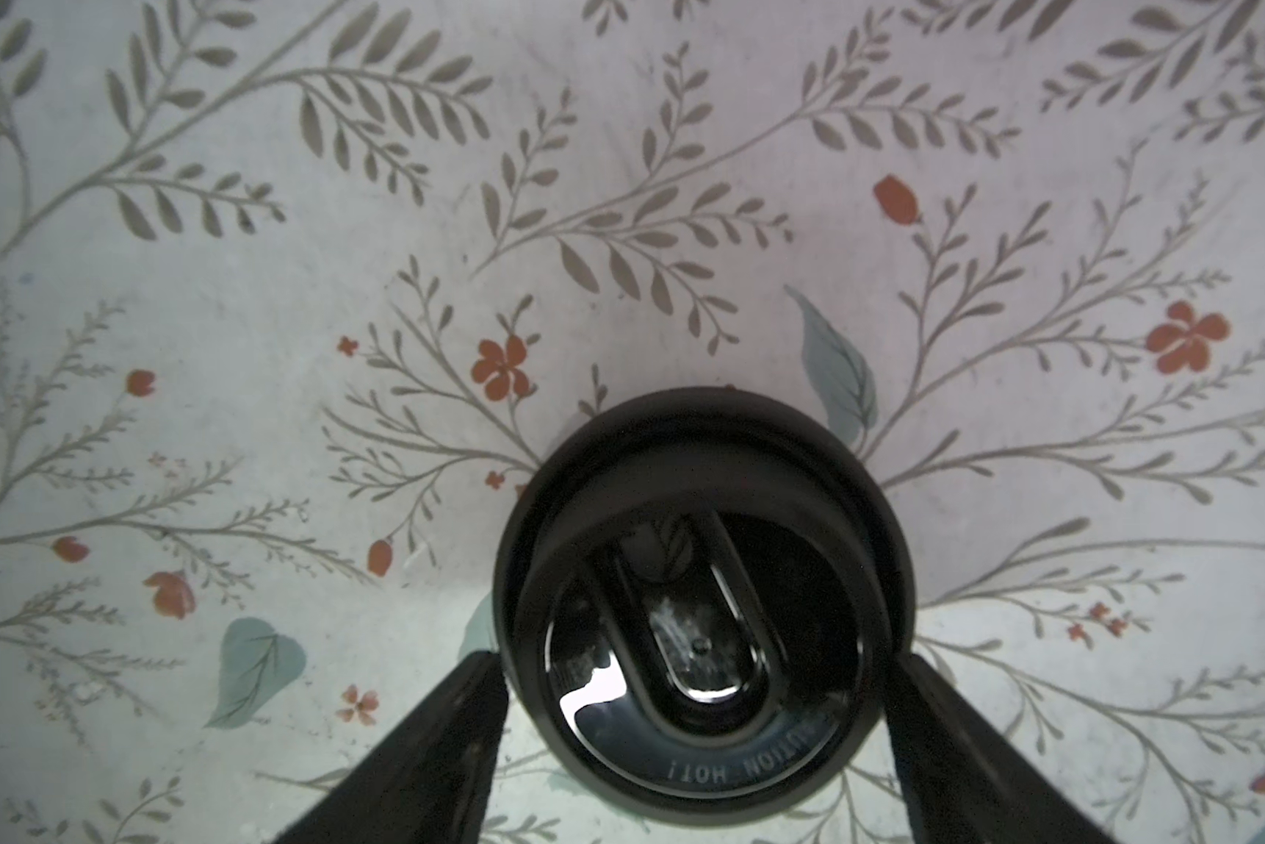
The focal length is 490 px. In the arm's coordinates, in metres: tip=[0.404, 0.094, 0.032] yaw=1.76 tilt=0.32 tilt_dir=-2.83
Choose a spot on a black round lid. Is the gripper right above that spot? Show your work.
Black round lid: pixel (705, 583)
Where the gripper would land: (697, 681)
Gap right in the image ~ 0.002 m
Gap up in the image ~ 0.019 m
Image right, in the arm's axes = (cos(yaw), sin(yaw)) = (cos(1.76), sin(1.76)) = (-0.188, 0.982)
Image up, in the arm's axes = (-sin(yaw), cos(yaw)) = (-0.982, -0.188)
Move = gap right * image right + gap up * image up = 0.002 * (-0.188, 0.982) + 0.019 * (-0.982, -0.188) = (-0.019, -0.002) m
New position = tip + move = (0.404, 0.094) + (-0.019, -0.002) = (0.385, 0.092) m
Length of the move = sqrt((-0.019)**2 + (-0.002)**2) = 0.019 m
Lined up (within 0.02 m)? 0.019 < 0.02, so yes
